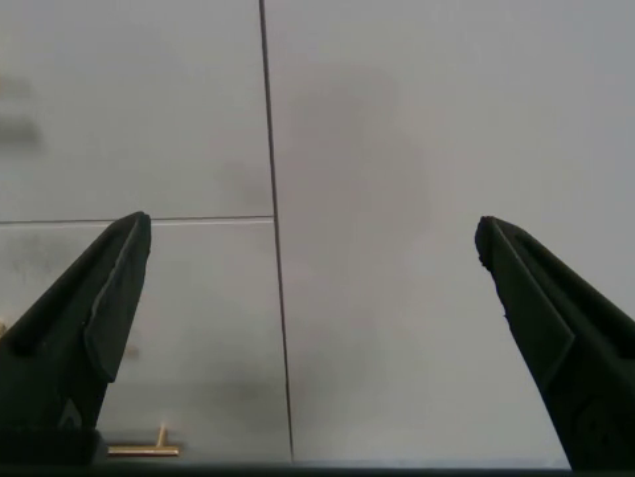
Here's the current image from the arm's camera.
Question: how much further is the point at (484, 313) than the point at (515, 154) from the cam
Give it in cm.
Answer: 11.8 cm.

Question: From the camera's point of view, which is nearer: the point at (121, 297) or the point at (184, 118)?
Answer: The point at (121, 297).

Question: how far away is the point at (435, 198) from the camera in this shot
Give it in cm.
Answer: 30.1 cm.

Question: Can you tell how far the point at (457, 167) is from the camera, in cm?
Answer: 28.4 cm.

Question: the depth at the point at (594, 351), in cm?
Answer: 7.9 cm.

